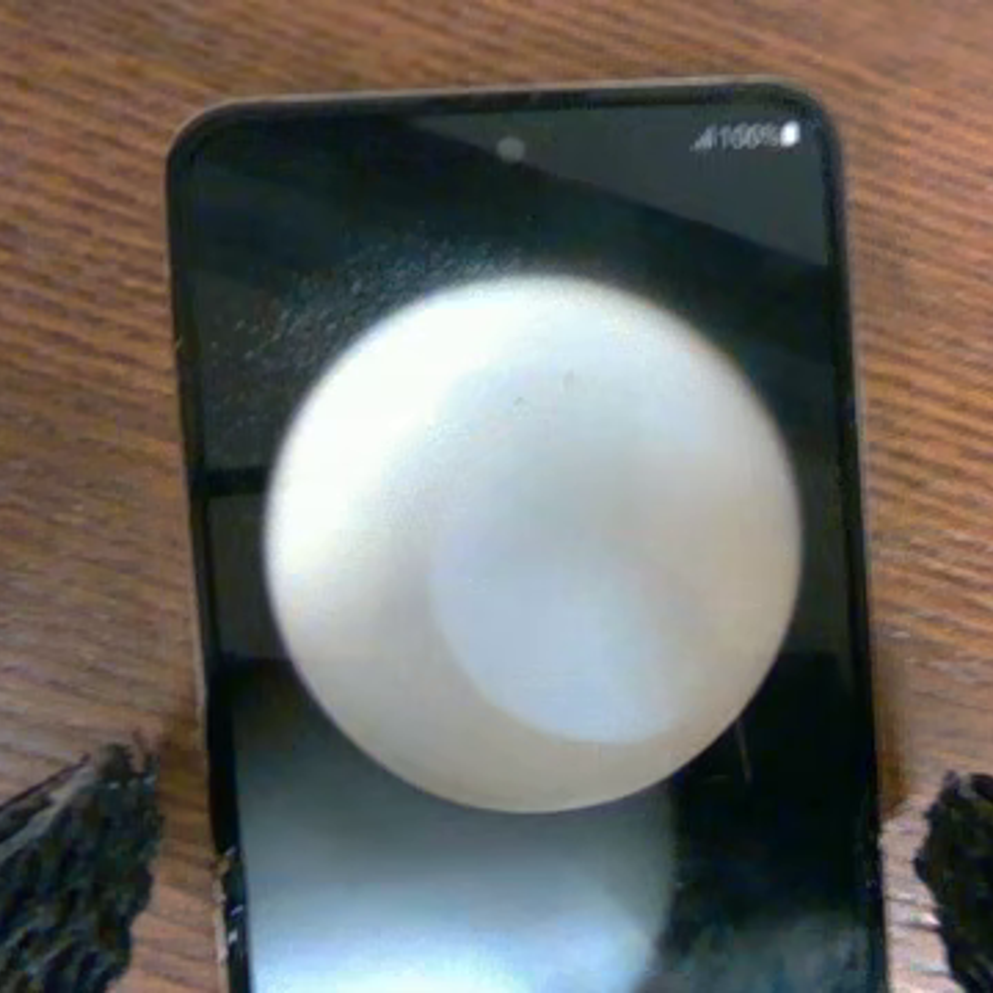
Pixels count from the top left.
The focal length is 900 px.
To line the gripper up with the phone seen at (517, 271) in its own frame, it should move 4 mm left and 52 mm up.
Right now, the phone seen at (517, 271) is 58 mm from the gripper tips.
